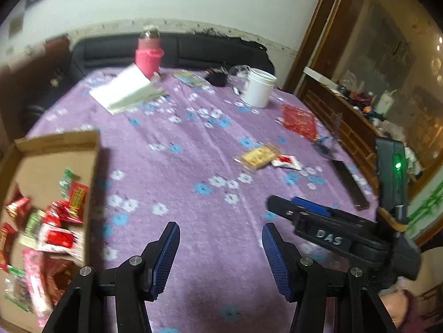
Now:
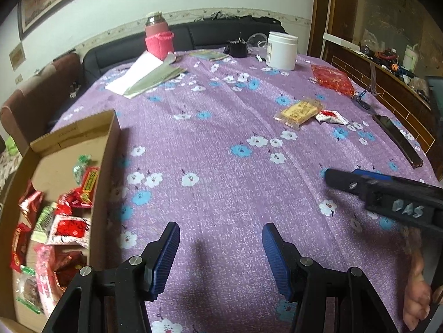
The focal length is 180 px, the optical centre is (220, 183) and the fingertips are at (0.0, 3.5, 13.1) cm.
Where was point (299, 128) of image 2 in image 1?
[255, 172]
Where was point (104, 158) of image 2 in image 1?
[90, 181]
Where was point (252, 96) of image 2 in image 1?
[220, 134]
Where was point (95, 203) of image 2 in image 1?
[85, 222]
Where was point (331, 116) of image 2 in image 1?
[286, 162]
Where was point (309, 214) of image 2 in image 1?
[249, 247]
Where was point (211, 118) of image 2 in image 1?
[181, 152]
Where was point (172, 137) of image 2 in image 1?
[147, 167]
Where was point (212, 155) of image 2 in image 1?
[178, 190]
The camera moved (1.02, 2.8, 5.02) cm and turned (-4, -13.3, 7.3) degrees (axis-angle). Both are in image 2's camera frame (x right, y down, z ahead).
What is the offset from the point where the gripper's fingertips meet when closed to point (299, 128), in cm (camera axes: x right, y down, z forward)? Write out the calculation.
Match in image 1: (255, 172)
Lens distortion: too large to triangulate
Depth by eye ≈ 23.9 cm
Right of the camera ≈ 11.7 cm
Down from the camera ≈ -8.1 cm
From the fingertips = (right, down, depth) - fingertips = (11.7, -8.1, 23.9) - (0.0, 3.5, 13.1) = (11.7, -11.6, 10.8) cm
Between the fingers? no
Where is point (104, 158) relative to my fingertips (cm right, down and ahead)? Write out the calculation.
Match in image 1: (90, 181)
Lens distortion: too large to triangulate
Depth by eye ≈ 16.1 cm
Right of the camera ≈ -12.4 cm
Down from the camera ≈ -2.7 cm
From the fingertips = (right, down, depth) - fingertips = (-12.4, -2.7, 16.1) - (0.0, 3.5, 13.1) = (-12.4, -6.2, 3.0) cm
Between the fingers? no
